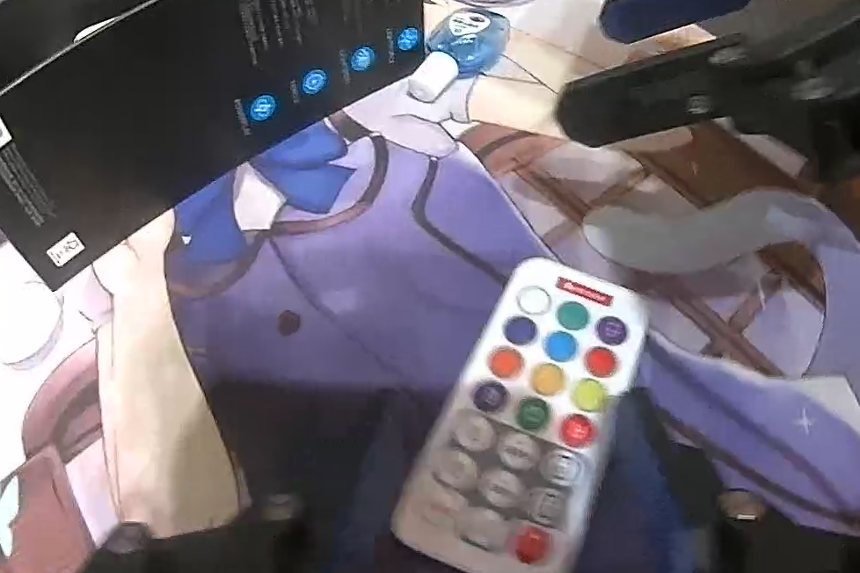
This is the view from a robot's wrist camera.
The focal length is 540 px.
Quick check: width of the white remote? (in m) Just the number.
0.042
